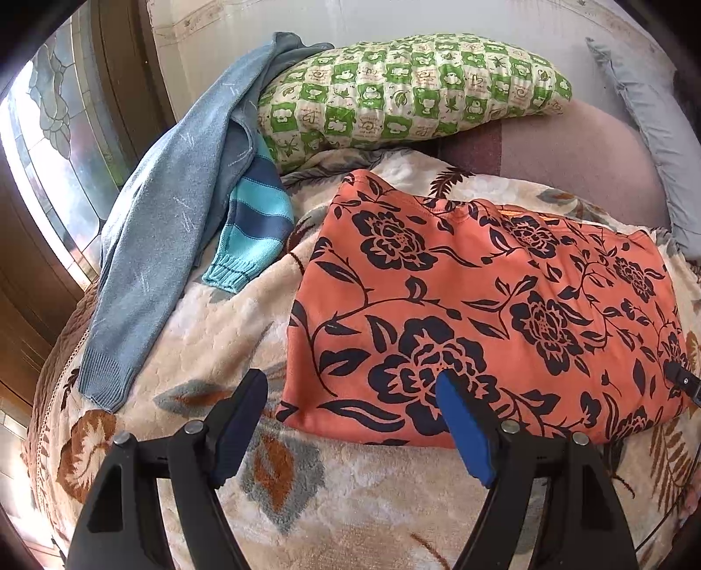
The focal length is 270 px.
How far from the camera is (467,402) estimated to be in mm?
84

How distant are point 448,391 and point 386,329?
0.228 ft

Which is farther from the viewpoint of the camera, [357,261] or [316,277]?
[357,261]

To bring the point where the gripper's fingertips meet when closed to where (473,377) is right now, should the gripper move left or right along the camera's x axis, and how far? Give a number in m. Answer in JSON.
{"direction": "right", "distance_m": 0.075}

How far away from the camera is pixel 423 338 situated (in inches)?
6.30

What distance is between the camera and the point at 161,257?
26.3 cm

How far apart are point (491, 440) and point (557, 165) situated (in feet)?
1.606

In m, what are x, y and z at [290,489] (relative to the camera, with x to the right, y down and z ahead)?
(-0.036, 0.115, 0.133)

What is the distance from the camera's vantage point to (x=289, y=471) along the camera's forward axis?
142mm

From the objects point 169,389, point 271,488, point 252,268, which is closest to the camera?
point 271,488

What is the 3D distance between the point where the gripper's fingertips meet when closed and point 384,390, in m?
0.035

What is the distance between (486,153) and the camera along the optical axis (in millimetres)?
359

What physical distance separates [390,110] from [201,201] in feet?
0.869

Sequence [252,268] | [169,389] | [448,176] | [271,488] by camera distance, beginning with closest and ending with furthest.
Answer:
[271,488] < [169,389] < [252,268] < [448,176]

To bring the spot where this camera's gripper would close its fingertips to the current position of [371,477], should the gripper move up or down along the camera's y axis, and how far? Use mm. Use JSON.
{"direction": "down", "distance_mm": 72}

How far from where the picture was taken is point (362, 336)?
0.161 meters

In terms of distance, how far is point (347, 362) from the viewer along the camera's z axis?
0.159 meters

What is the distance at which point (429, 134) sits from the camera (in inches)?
12.57

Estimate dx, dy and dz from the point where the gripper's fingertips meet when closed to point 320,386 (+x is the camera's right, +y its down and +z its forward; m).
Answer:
(-0.017, 0.016, 0.025)

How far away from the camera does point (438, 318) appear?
16.8cm

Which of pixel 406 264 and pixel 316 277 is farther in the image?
pixel 406 264

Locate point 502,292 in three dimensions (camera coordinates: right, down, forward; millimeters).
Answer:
(117, -7, 182)

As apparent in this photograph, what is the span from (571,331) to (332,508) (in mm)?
217

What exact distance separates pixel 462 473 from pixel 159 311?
311 mm

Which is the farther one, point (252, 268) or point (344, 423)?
point (252, 268)

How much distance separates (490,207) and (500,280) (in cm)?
10.9

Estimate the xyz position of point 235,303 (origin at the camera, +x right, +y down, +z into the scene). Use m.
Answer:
(-0.105, 0.001, 0.233)
